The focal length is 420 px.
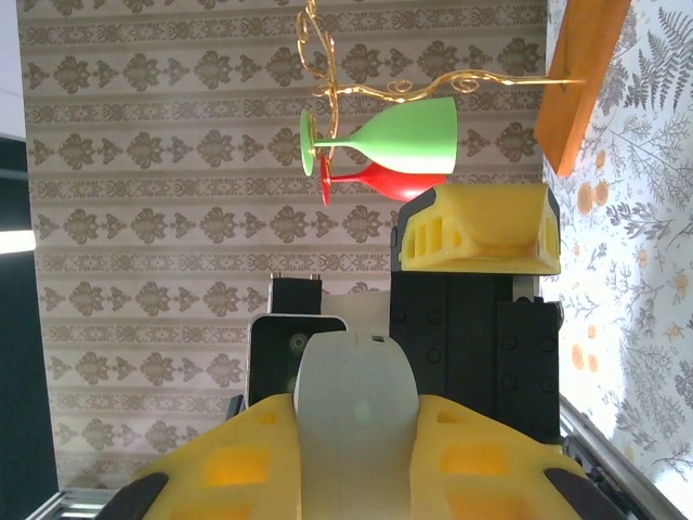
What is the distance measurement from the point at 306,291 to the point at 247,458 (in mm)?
122

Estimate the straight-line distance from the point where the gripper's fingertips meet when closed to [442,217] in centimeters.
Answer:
6.6

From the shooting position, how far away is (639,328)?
410 mm

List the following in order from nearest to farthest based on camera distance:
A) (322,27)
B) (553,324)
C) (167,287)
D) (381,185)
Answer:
1. (553,324)
2. (381,185)
3. (322,27)
4. (167,287)

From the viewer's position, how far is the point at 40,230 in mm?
820

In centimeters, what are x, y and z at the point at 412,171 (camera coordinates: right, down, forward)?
(7.2, -10.2, 49.0)

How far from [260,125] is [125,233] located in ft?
1.100

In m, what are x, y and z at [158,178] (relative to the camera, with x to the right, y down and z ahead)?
(-0.361, -0.154, 0.794)

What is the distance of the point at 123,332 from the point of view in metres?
0.830

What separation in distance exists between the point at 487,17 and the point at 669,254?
546mm

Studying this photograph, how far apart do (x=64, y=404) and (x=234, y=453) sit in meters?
1.003

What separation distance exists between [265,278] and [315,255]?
0.106 m

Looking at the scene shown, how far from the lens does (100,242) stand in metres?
0.815

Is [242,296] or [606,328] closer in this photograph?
[606,328]

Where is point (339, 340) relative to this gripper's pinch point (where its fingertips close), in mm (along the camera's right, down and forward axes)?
(-4, -17, 6)

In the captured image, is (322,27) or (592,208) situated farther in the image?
(322,27)

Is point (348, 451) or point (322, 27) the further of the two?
point (322, 27)

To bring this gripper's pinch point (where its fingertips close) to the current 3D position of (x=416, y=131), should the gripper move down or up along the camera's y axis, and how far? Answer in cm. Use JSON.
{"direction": "up", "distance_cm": 17.2}

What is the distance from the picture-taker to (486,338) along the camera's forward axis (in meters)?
0.176

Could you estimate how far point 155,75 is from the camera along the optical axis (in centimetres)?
77.6

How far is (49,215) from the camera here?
816 mm

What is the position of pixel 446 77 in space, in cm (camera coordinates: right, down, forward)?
(12.4, -23.3, 54.0)

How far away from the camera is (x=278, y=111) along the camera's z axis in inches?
30.14

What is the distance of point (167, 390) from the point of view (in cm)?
83.8

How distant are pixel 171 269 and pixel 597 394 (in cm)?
72.2

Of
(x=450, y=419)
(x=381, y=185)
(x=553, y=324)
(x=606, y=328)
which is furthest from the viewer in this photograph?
(x=381, y=185)

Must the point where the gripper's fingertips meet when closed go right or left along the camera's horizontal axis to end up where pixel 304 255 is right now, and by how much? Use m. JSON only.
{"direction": "left", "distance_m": 0.085}
